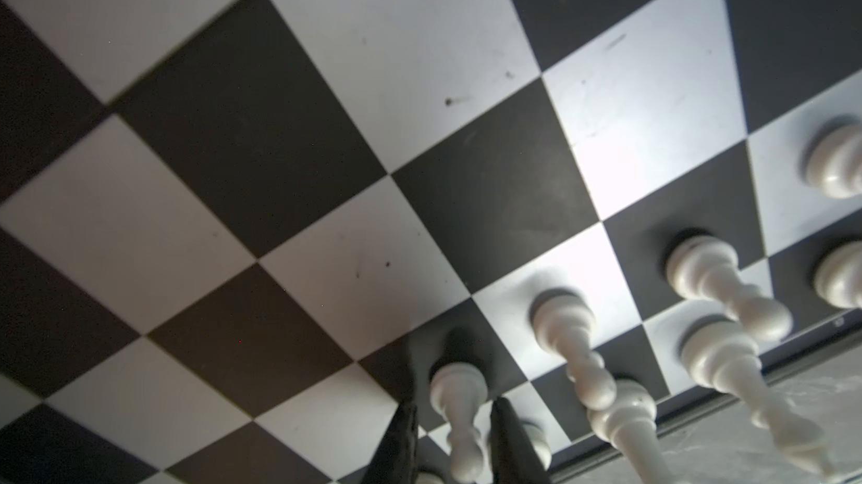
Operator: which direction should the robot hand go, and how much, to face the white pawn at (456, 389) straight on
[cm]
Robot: Right by 0.1 cm; up by 0.8 cm
